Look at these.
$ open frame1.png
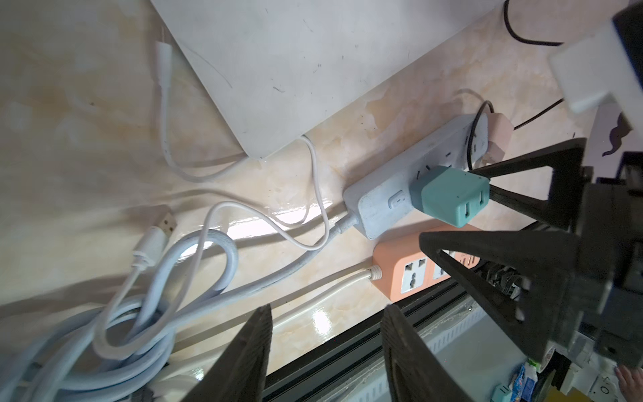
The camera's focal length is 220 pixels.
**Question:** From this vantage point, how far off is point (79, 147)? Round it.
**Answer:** 11 cm

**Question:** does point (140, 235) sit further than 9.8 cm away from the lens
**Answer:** yes

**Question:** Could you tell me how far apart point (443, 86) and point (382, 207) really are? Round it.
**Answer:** 14 cm

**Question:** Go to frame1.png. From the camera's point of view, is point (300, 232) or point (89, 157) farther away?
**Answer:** point (300, 232)

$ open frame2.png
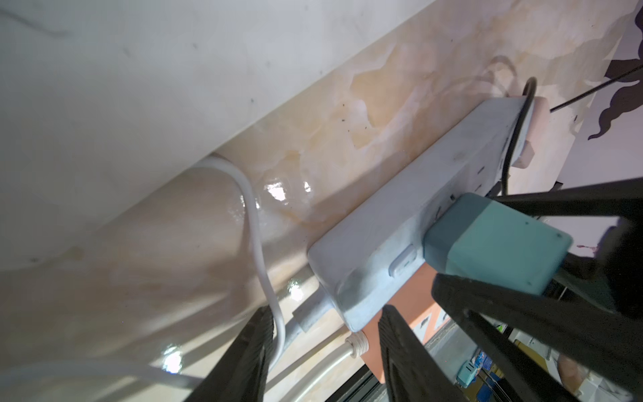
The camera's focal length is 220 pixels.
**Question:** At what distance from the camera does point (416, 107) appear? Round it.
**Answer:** 12 cm

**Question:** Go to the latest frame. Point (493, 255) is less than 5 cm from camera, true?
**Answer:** no

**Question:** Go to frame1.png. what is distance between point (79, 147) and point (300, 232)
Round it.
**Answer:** 14 cm

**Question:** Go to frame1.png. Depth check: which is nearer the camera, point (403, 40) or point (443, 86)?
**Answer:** point (403, 40)

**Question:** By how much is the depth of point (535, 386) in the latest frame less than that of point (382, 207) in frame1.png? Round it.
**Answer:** 11 cm

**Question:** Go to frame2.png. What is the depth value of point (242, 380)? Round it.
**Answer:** 6 cm

